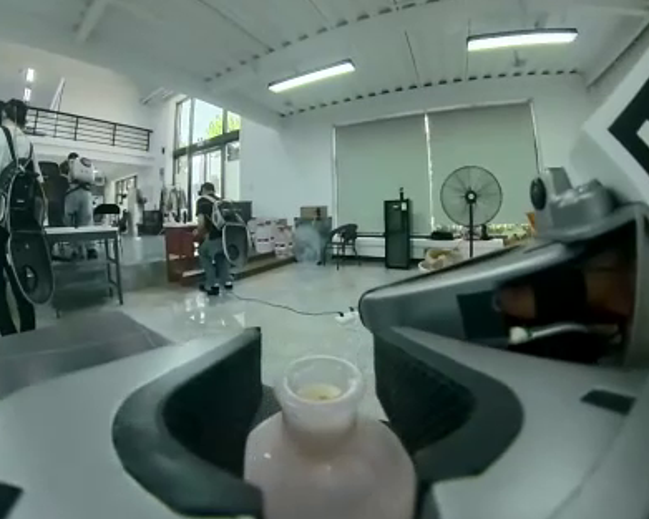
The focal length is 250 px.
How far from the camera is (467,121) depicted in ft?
11.415

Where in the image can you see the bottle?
(331,481)

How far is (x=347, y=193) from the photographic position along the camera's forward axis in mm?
4706

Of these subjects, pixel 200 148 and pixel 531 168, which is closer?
pixel 531 168

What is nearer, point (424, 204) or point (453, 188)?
point (453, 188)

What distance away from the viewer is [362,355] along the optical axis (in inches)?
69.26

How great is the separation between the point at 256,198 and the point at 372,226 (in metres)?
2.715

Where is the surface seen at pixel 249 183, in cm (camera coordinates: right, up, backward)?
(-174.9, 173.6, -548.5)

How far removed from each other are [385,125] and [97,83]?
7.514 m

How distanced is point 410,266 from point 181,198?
607.1cm

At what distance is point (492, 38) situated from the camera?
160.0 cm

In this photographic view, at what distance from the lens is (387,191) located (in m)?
4.395

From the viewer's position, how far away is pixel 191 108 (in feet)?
18.273

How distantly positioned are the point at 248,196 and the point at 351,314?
4239mm

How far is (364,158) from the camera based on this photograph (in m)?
4.405

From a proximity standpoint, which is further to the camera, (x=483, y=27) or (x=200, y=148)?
(x=200, y=148)

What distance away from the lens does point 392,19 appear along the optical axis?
181.7cm

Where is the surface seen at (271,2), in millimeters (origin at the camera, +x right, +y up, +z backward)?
(-520, 2450, -1603)
